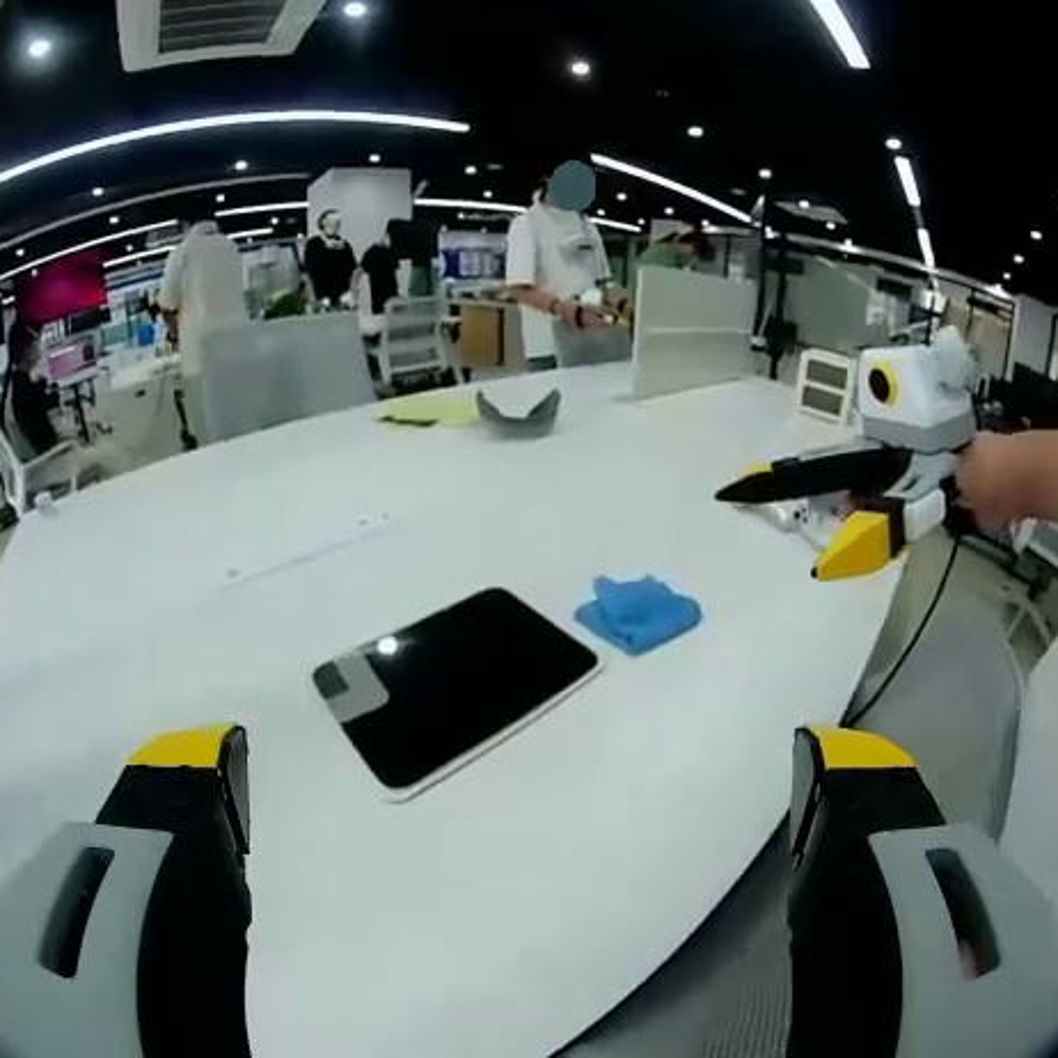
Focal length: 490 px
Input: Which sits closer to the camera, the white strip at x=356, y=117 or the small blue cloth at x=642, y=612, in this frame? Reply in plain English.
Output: Depth-wise, of the white strip at x=356, y=117 and the small blue cloth at x=642, y=612, the nearer is the small blue cloth.
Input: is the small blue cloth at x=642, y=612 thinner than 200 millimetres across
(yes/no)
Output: Yes
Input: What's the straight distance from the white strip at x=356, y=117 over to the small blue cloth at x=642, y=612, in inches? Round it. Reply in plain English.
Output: The Euclidean distance from the white strip at x=356, y=117 to the small blue cloth at x=642, y=612 measures 179 inches.
